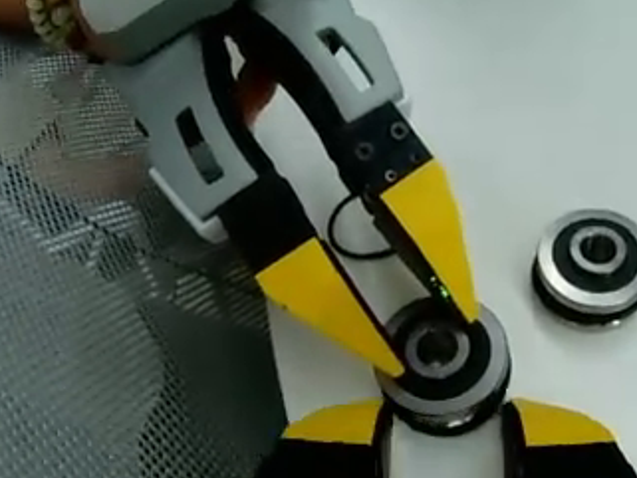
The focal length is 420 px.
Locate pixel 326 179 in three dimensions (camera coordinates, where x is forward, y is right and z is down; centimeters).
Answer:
(21.9, 0.4, -3.1)

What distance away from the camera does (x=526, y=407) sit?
0.090m

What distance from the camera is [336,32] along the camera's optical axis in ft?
0.390

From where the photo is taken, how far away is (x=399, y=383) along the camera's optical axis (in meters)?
0.120

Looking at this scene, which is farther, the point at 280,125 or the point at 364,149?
the point at 280,125

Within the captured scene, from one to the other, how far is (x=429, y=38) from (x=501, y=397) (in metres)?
0.258

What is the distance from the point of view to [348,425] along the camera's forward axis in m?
0.097

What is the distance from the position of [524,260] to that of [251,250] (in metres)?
0.099

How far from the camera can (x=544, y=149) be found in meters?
0.171

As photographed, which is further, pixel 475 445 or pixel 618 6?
pixel 618 6

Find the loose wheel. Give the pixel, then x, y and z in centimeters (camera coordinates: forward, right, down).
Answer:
(594, 262), at (11.5, 8.8, 1.0)

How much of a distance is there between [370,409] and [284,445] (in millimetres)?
28

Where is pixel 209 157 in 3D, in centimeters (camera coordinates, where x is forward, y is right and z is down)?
(12.0, -3.3, -2.3)

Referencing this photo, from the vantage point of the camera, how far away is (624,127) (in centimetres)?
15.8

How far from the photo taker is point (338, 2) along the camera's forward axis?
4.64 inches

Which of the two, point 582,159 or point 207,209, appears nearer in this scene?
point 207,209

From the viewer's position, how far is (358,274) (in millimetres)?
174

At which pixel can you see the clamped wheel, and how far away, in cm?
[443,361], 12.1 cm

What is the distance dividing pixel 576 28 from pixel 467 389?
10.12 inches
